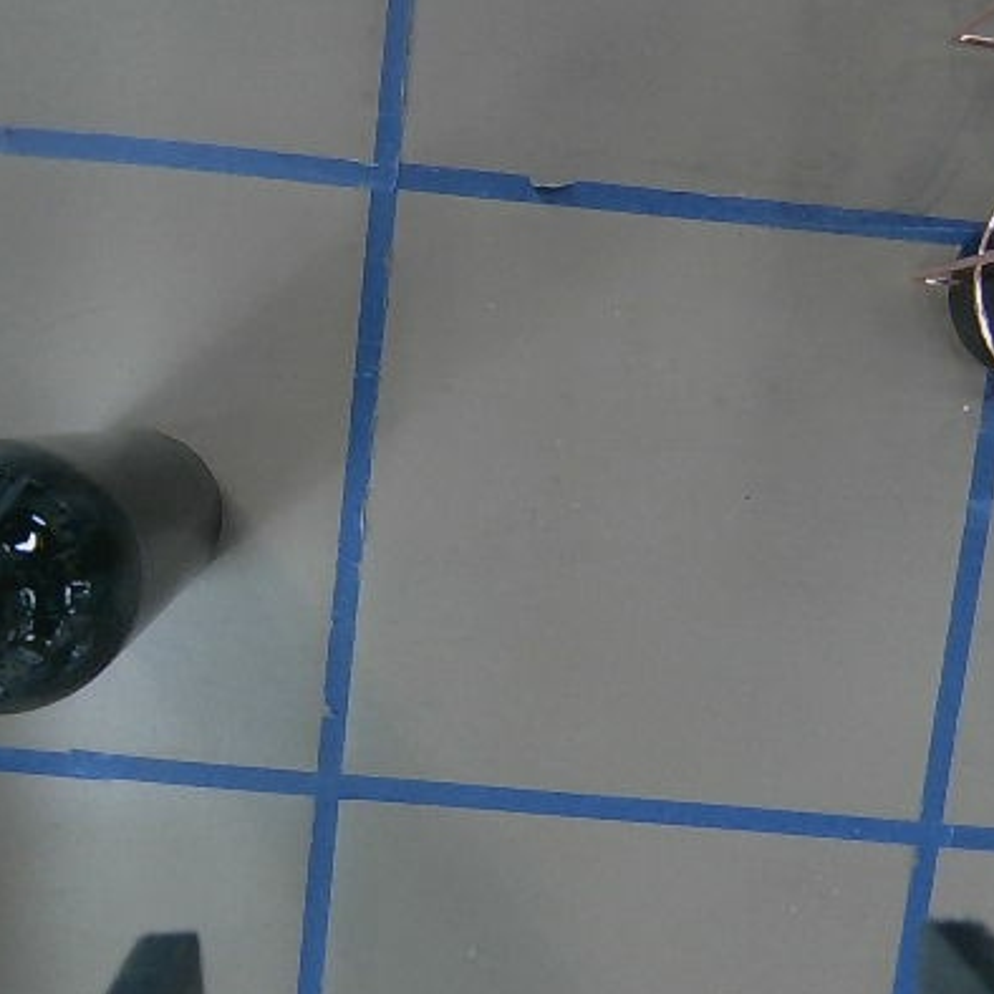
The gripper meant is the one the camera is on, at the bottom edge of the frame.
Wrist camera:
Q: What's the z-distance of the bottle @ (13, 558) from the camera (centimetres)?
A: 27.8
Q: The bottle @ (13, 558) — how much sideways and how much up or down to line up (centimetres)? Use signs: + is right and up.
A: (-12.0, 3.8)
